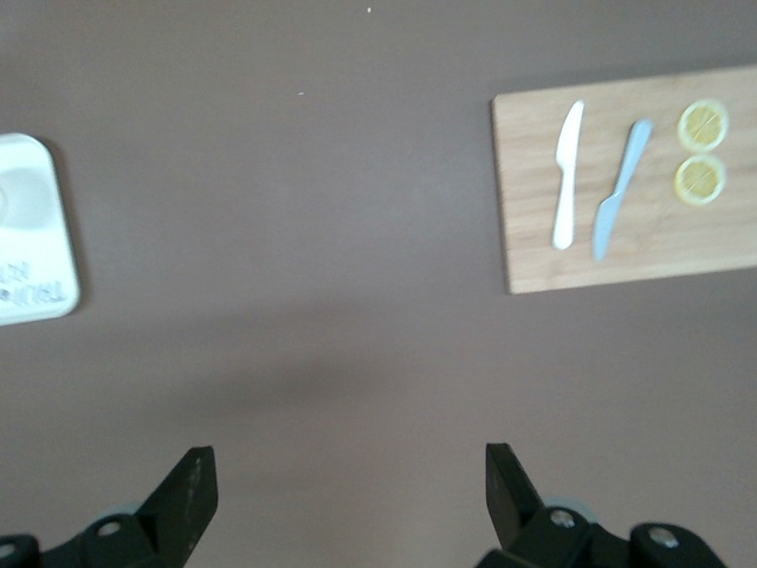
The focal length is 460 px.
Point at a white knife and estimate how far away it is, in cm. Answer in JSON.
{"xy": [568, 176], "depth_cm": 55.1}
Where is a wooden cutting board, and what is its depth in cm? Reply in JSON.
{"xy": [628, 253], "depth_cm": 56.3}
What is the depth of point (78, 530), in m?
0.596
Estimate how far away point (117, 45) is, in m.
0.540
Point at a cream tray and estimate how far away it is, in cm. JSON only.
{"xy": [34, 238], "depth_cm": 55.9}
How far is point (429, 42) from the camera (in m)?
0.544
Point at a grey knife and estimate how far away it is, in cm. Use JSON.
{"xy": [619, 189], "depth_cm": 55.3}
